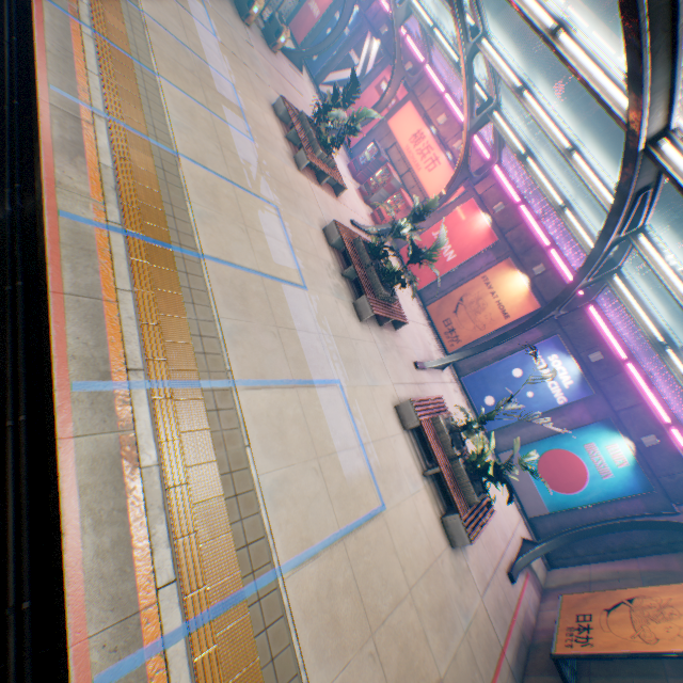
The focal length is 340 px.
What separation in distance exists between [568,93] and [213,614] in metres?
46.0

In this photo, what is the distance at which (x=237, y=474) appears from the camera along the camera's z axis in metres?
5.33

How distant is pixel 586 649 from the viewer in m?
7.47

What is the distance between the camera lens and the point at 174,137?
8.29 meters

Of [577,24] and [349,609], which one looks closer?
[349,609]

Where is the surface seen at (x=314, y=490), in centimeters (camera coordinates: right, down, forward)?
(-50, 276, 633)

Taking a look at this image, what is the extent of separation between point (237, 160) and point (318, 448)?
8.61 metres

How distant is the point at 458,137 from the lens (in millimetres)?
17125

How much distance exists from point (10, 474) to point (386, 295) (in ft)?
33.1

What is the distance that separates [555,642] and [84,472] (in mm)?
10542

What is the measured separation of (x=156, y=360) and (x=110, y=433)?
1.27 m

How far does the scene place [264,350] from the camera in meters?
7.10

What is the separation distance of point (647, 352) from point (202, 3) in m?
22.4

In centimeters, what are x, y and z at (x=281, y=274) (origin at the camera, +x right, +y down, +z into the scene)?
(-158, -175, 898)

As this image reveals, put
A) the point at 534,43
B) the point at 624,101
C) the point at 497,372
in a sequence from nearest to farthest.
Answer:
the point at 624,101, the point at 497,372, the point at 534,43

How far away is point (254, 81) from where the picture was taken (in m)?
14.7

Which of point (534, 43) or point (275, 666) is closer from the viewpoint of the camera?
point (275, 666)

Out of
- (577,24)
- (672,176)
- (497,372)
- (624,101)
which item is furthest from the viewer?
(577,24)

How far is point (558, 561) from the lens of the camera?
1328 cm

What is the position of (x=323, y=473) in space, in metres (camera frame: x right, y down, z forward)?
(-0.35, 2.59, 6.72)

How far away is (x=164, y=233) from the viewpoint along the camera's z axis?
658 cm

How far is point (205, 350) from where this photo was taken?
19.7 ft

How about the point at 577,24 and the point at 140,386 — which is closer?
the point at 140,386
